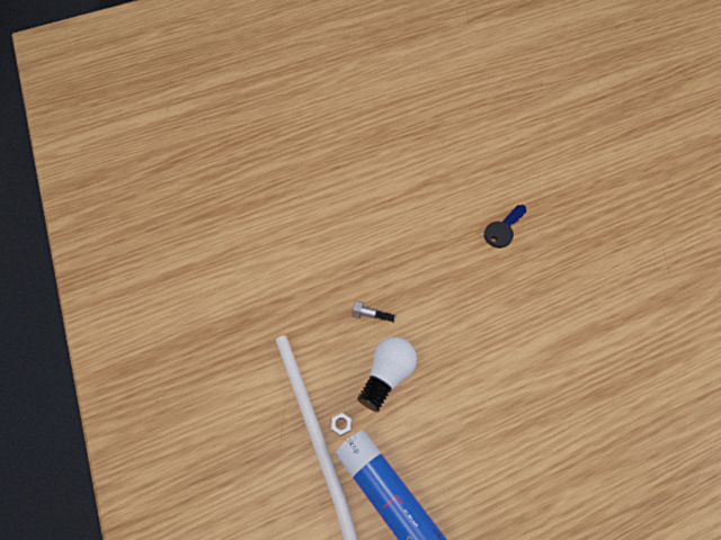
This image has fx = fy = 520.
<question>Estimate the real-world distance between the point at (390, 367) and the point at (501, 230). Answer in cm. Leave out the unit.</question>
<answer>12.0</answer>
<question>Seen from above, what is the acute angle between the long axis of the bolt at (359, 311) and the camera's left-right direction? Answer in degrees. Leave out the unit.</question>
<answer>15</answer>
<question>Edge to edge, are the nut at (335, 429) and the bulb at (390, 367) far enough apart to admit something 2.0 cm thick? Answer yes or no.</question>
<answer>No</answer>
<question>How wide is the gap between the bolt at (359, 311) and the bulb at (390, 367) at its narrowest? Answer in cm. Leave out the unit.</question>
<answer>1.3</answer>
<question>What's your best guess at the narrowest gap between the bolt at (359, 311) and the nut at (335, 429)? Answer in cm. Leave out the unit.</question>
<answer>5.4</answer>
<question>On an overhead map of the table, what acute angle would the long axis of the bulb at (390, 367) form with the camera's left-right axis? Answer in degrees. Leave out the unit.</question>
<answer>59</answer>
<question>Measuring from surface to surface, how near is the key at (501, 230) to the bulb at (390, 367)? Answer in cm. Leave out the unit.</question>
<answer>8.8</answer>
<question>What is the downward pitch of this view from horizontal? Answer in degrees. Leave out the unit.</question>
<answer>62</answer>
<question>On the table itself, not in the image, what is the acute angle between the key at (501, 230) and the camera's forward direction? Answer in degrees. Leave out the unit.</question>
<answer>34</answer>
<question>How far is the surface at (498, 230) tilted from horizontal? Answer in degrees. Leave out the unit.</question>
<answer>0</answer>
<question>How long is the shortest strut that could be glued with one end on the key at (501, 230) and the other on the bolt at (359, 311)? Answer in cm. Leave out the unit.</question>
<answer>7.7</answer>
